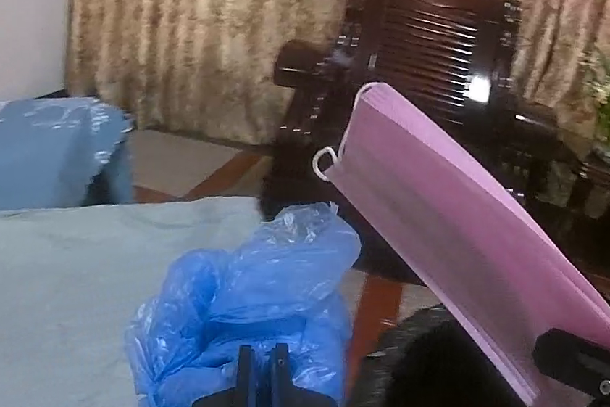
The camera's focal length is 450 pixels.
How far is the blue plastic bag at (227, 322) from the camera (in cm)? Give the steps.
Actual span ≈ 7.8 cm
Edges: (125, 343), (342, 299)
Span in the image = √((342 - 125)² + (343 - 299)²) = 221 px
Depth = focal length × actual span / span in the image = 450 × 7.8 / 221 = 15.9 cm
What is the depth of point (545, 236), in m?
0.15
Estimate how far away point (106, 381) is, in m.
0.30
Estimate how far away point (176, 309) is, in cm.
14.7
